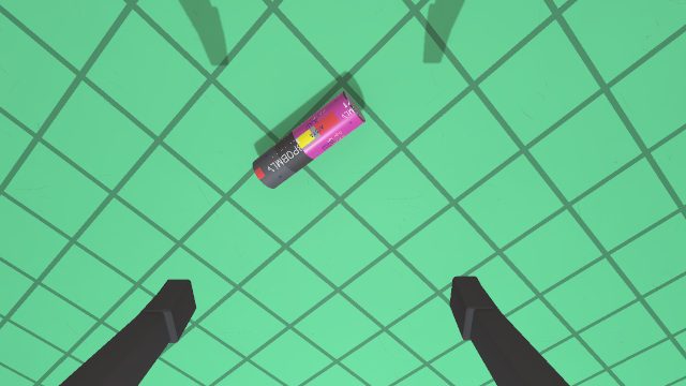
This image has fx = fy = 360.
<question>What planar move lines the claw up with the battery near (309,140), no forward motion?</question>
<answer>Shift it 1 cm left and 3 cm up.</answer>
<question>Find the left/right offset of the spot at (360,199) relative to the tips of the gripper.</question>
<answer>It comes to 2 cm right.</answer>
<question>I need to line up with the spot at (675,98). How far sideways?</question>
<answer>That's 20 cm right.</answer>
<question>How far back from the lens is the battery near (309,140)?</question>
<answer>Around 21 cm.</answer>
<question>remaining end effector advance to the spot at (360,199)?</question>
<answer>The spot at (360,199) is 11 cm ahead.</answer>
<question>Which way should the end effector shift to line up with the spot at (512,267), left or right?</question>
<answer>Right for the spot at (512,267).</answer>
<question>How far must the end effector move forward until its tips are level with the spot at (512,267)?</question>
<answer>Approx. 11 cm.</answer>
<question>Project the fingertip-to-spot at (675,98) vector onto the approach axis: how long is it?</question>
<answer>11 cm ahead.</answer>
